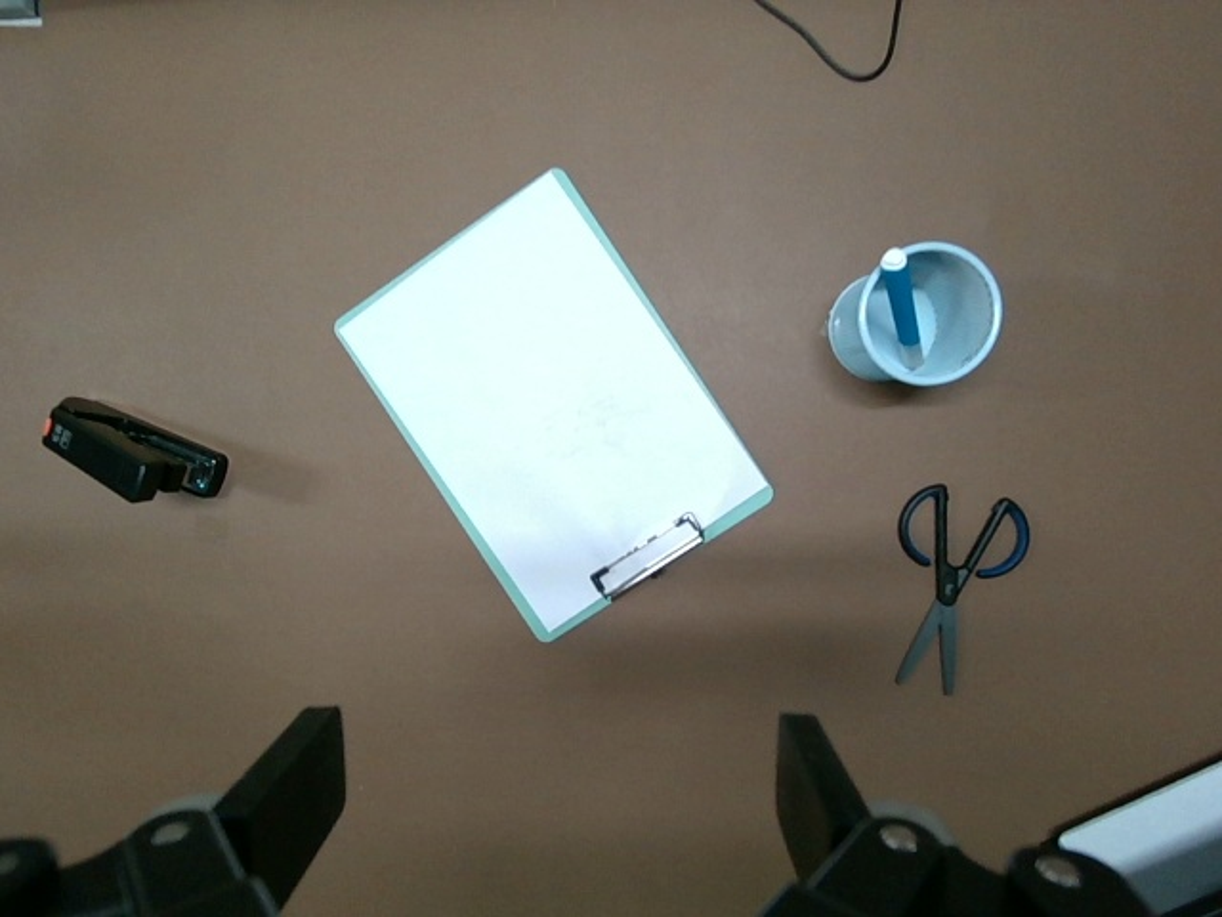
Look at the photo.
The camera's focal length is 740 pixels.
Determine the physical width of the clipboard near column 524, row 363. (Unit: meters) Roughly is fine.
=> roughly 0.22 m
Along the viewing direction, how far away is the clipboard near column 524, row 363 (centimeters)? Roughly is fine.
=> It's 58 cm away.
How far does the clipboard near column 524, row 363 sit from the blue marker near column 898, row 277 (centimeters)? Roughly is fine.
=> Roughly 28 cm in a straight line.
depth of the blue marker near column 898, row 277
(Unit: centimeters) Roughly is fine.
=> Close to 46 cm.
